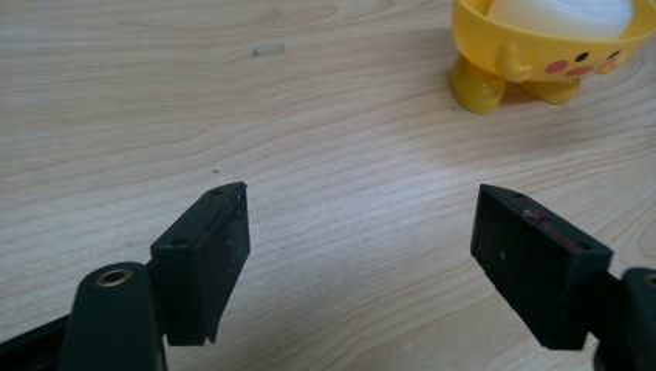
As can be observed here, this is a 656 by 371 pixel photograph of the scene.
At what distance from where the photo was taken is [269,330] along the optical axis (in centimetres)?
12.5

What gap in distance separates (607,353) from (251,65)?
7.67 inches

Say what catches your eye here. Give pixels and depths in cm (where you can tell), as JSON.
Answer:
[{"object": "tiny clear scrap", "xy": [268, 50]}, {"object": "cup", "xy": [534, 53], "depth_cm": 16.2}]

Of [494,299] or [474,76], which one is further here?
[474,76]

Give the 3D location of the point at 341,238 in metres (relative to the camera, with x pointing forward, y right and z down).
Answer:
(0.148, 0.006, 0.023)

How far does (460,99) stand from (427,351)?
14.6 cm

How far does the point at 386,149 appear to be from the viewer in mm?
179

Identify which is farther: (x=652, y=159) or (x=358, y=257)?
(x=652, y=159)

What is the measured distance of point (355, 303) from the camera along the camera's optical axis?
13.5cm

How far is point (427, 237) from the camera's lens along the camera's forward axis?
0.15 metres

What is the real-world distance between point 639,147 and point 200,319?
269 mm

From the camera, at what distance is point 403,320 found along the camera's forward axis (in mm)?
134

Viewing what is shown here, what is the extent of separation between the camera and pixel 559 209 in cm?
17.5

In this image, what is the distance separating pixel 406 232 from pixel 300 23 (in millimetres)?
158

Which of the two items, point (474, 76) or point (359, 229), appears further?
point (474, 76)

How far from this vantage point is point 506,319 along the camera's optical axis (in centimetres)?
14.0

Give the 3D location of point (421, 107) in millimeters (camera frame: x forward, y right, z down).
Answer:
(200, 56, -47)

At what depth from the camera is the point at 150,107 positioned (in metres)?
0.17
